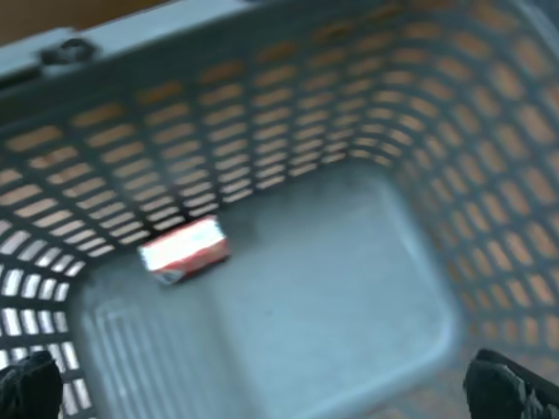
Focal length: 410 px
### How much distance separates the camera from the small red-and-white pack at pixel (193, 246) in cm? Answer in a sentence.
It's 37.0 cm away.

### What is the depth value of the grey plastic basket at pixel (446, 124) in cm? Answer in a sentence.
That's 31.9 cm.

### Let me know the length of the small red-and-white pack at pixel (193, 246). Report lengths in cm. Tell me briefly.
Roughly 7.5 cm.

